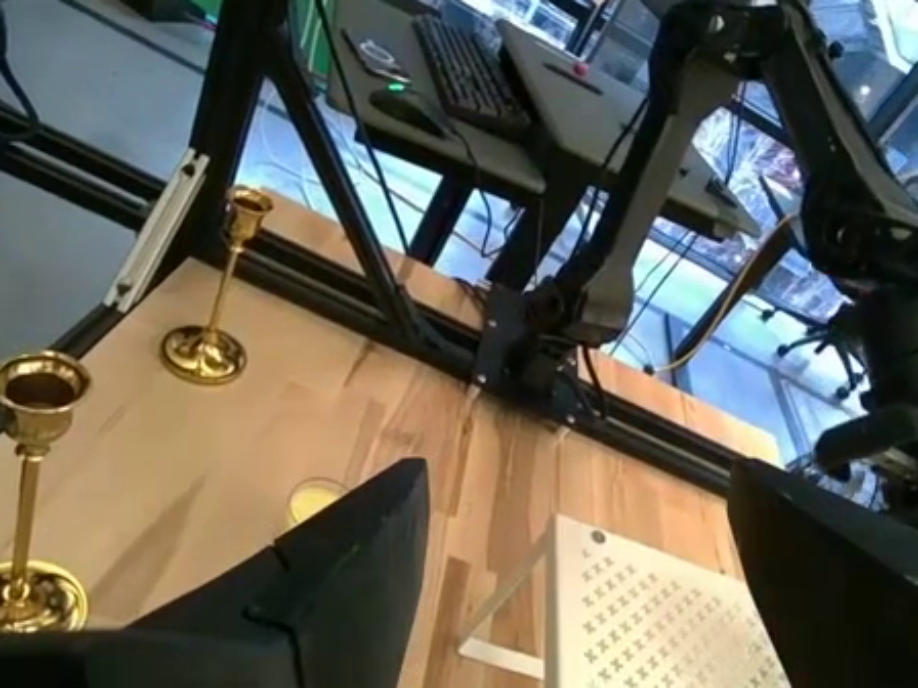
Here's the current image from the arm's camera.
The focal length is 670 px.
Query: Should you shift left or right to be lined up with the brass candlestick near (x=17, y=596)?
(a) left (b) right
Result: a
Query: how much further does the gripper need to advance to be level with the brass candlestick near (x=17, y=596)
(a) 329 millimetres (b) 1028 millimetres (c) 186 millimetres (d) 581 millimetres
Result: c
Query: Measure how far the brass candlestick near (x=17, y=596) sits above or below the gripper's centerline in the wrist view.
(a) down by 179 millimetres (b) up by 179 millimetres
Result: a
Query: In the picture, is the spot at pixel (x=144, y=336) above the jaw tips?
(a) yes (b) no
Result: a
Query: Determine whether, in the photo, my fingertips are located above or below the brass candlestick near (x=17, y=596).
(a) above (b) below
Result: a
